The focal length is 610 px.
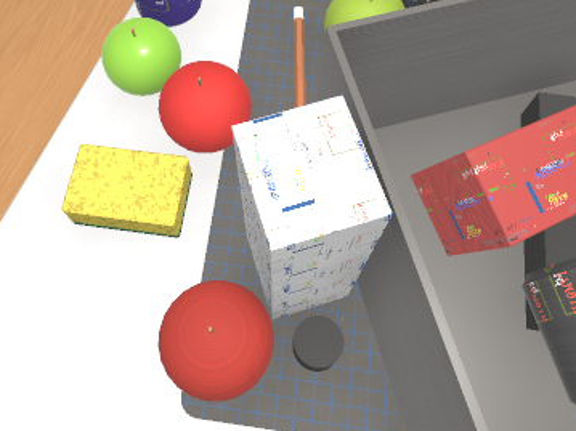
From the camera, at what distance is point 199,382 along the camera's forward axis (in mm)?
411

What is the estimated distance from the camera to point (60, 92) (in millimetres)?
1241

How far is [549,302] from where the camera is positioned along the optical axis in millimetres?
395

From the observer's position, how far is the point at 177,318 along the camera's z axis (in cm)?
41.8

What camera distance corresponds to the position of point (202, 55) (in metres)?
0.564

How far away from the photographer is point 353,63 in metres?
0.418

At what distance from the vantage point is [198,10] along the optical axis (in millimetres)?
574

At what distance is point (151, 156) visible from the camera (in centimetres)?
49.1

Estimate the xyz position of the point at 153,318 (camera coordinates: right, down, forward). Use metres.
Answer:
(-0.107, 0.078, 0.487)

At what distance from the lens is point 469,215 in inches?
15.55
